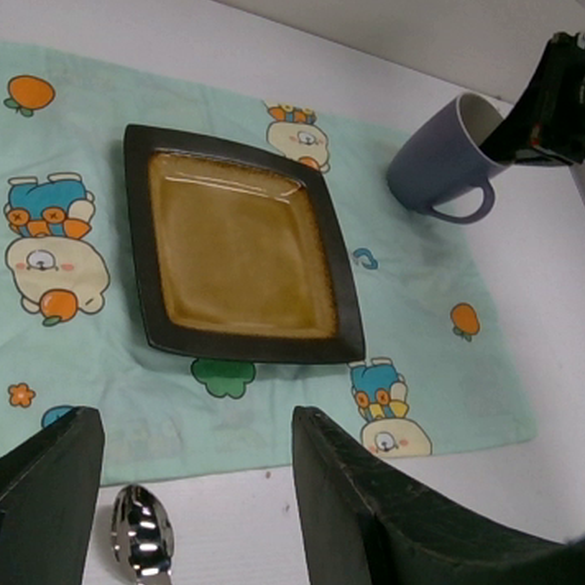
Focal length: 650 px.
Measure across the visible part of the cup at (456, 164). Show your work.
Real size ≈ 10.5 cm
Endpoints: (420, 128), (493, 201)
Apparent size = √((493 - 420)² + (201 - 128)²) = 103 px
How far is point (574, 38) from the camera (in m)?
0.526
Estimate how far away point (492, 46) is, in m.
0.770
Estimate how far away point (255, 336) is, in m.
0.485
